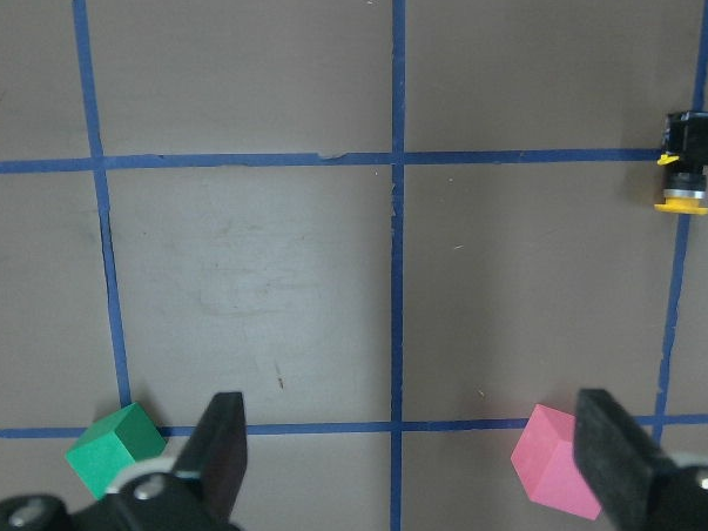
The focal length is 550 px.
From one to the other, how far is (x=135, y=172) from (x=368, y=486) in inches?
13.45

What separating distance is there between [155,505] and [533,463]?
0.43 metres

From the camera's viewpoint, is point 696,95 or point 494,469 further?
point 494,469

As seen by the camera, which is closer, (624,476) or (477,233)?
(624,476)

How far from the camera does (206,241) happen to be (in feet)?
1.50

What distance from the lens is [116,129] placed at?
0.44 meters

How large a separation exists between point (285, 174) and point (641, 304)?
1.053ft

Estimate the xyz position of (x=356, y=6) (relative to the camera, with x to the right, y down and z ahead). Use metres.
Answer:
(0.002, -0.195, 0.414)

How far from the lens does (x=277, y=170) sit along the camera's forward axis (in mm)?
442

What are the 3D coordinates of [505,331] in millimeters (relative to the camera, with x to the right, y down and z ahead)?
(131, 57, 471)

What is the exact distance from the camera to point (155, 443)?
482 mm

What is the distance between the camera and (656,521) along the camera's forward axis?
0.270 ft

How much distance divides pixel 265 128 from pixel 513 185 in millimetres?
203

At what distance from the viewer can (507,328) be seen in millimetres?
471

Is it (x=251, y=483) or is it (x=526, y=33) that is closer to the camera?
(x=526, y=33)

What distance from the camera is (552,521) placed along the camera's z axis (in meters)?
0.51

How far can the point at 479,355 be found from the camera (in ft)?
1.56
